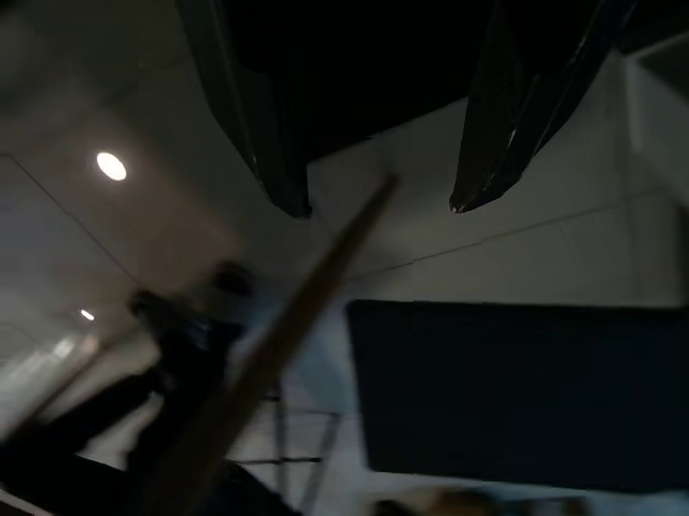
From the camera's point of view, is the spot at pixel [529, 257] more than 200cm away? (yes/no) no
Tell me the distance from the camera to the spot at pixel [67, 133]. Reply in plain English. Relative to the camera, the spot at pixel [67, 133] sits at a depth of 93.4cm.
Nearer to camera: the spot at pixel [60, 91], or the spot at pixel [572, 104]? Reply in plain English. Of the spot at pixel [572, 104] and the spot at pixel [60, 91], the one nearer the lens is the spot at pixel [572, 104].
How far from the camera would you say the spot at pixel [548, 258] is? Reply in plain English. The spot at pixel [548, 258] has a depth from the camera of 93.4cm.
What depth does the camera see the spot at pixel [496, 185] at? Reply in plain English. From where the picture was taken, the spot at pixel [496, 185] is about 9.1cm away.
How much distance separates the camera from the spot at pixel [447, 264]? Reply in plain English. From the lens, the spot at pixel [447, 264] is about 99.0cm away.
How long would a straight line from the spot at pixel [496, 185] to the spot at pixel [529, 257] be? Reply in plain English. A string stretched from the spot at pixel [496, 185] to the spot at pixel [529, 257] would measure 92.7cm.
